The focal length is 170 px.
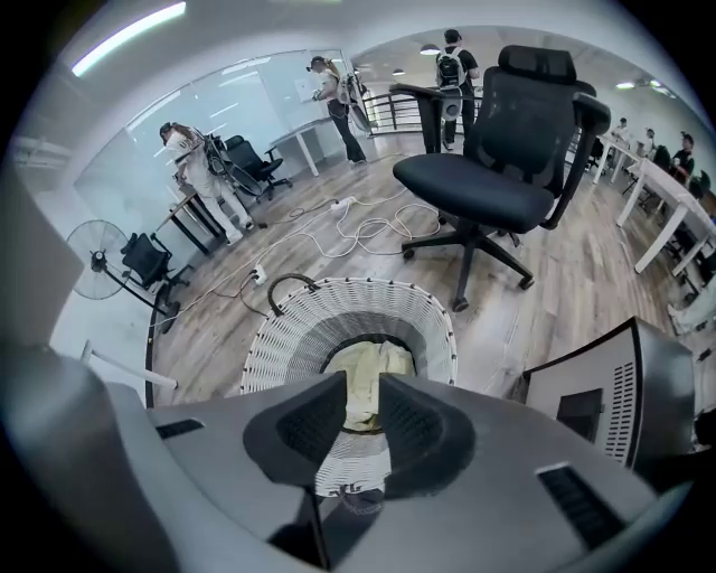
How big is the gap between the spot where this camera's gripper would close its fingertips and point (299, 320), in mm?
389

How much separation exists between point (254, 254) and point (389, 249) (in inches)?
52.15

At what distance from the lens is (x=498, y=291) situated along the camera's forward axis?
721 millimetres

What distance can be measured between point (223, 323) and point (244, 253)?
86.3 centimetres

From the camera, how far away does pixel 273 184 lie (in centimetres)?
263.1

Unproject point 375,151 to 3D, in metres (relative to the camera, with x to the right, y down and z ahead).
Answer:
(0.337, -2.669, 2.701)

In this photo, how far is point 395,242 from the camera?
1094 mm

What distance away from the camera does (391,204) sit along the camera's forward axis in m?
1.39

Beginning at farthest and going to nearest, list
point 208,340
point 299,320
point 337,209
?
point 337,209, point 208,340, point 299,320

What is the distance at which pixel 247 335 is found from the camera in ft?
3.15

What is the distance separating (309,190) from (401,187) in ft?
4.36

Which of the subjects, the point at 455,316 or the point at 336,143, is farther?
the point at 336,143

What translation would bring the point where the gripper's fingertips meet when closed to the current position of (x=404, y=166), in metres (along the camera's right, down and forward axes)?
(0.189, -0.538, 0.454)

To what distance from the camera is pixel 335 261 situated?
3.713 feet

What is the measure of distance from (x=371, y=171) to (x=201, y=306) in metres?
2.58

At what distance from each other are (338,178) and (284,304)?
7.881 feet

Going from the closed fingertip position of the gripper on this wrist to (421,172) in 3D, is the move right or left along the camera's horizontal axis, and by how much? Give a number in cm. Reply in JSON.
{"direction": "right", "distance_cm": 23.6}

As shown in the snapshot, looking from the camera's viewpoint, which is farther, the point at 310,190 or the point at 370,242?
the point at 310,190

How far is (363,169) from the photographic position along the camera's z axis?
2.15 metres

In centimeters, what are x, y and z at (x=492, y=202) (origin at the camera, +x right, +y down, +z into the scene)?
(38.3, -25.1, 37.1)

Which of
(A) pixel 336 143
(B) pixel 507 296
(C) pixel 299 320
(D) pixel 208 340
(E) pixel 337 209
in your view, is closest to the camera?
(C) pixel 299 320

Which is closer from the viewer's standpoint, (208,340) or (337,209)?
(208,340)

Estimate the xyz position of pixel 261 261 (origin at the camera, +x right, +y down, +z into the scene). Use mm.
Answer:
(-880, -264, 1405)

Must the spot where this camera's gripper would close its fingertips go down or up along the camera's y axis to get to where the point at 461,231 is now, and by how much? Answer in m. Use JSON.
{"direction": "up", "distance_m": 0.348}

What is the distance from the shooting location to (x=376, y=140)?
341.1 cm

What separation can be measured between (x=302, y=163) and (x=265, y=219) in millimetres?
2164

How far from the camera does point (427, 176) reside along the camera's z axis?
50.0 cm
